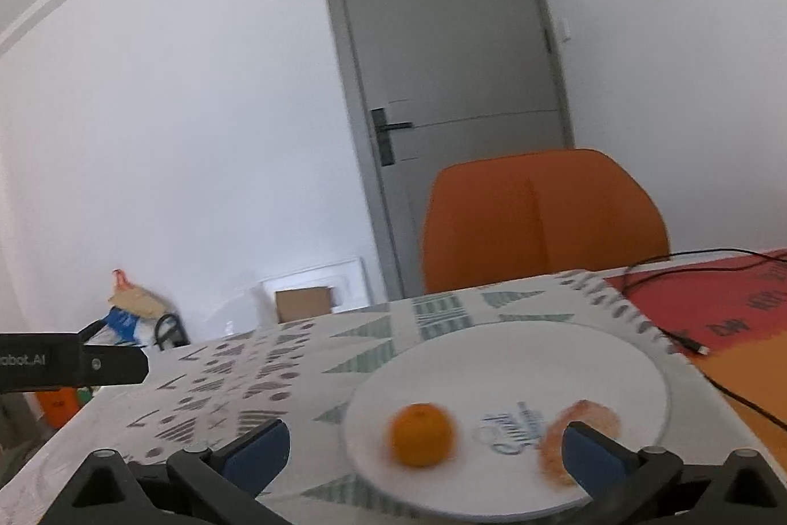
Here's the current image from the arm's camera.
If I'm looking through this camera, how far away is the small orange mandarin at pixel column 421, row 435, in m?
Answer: Approximately 0.251 m
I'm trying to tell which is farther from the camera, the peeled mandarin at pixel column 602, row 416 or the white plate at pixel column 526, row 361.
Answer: The white plate
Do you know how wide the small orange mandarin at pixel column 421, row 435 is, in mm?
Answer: Approximately 43 mm
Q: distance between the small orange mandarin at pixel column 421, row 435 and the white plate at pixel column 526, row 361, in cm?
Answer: Approximately 11.9 cm
